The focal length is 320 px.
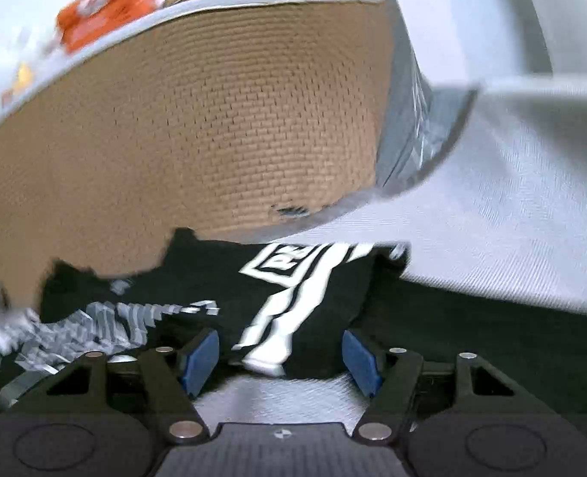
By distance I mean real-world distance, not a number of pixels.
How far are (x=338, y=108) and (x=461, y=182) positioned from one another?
0.656 ft

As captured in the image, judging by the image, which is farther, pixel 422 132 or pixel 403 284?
pixel 422 132

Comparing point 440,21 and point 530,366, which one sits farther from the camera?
point 440,21

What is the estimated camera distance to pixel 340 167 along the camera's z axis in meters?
0.445

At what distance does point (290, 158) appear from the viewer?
442 millimetres

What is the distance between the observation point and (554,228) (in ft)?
0.707

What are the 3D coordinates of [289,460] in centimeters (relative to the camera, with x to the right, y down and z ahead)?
(0.0, 3.8, 4.6)

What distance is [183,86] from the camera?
1.336 ft

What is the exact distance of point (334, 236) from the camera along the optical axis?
37.6 cm

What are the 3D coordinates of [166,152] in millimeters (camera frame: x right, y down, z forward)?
(-183, -127, 432)

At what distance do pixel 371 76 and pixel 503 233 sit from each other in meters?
0.299

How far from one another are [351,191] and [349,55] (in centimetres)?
20.6

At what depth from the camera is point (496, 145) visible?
319 mm

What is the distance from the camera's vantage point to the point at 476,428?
0.160 feet

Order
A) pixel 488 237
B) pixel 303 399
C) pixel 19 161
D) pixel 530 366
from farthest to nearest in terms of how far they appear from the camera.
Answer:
pixel 19 161 > pixel 488 237 > pixel 303 399 > pixel 530 366

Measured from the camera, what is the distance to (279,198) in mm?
448

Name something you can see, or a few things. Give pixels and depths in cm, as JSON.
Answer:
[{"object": "tan mat", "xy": [194, 142], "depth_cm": 43.1}, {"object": "black jersey", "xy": [202, 284], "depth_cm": 32.8}]

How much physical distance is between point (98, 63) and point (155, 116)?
143 millimetres
